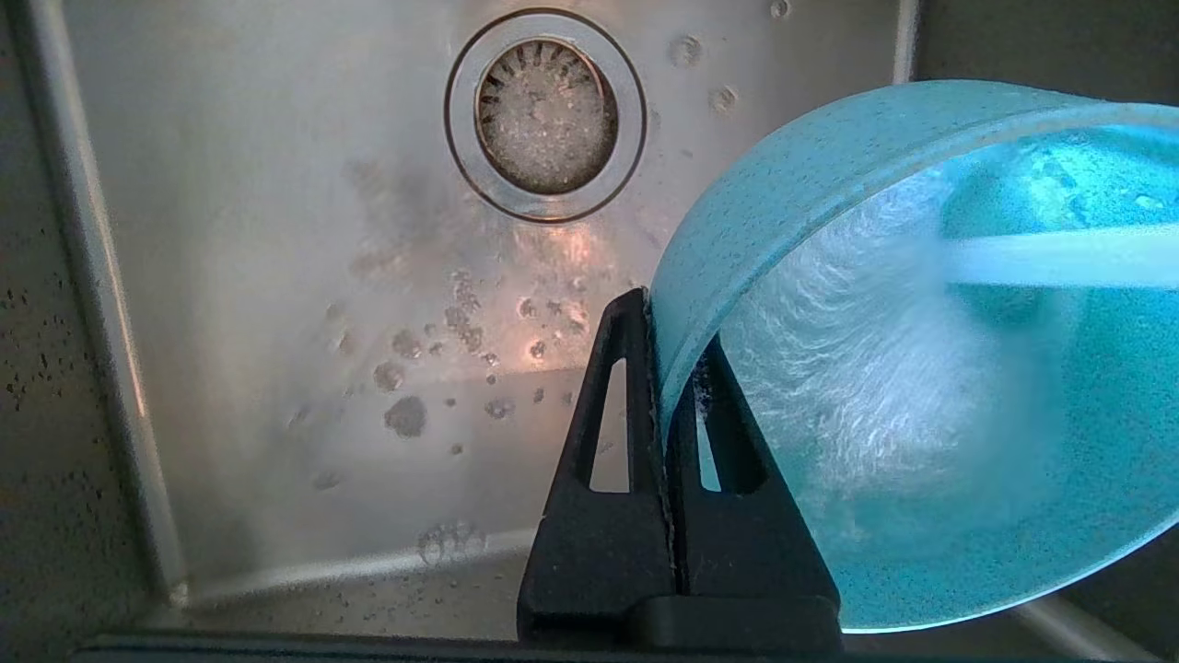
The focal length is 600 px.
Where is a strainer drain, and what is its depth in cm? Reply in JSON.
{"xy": [546, 118], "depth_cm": 34.3}
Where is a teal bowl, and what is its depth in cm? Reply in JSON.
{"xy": [963, 406], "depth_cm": 14.9}
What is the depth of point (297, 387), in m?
0.339
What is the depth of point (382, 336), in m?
0.347
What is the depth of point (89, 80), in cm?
27.7
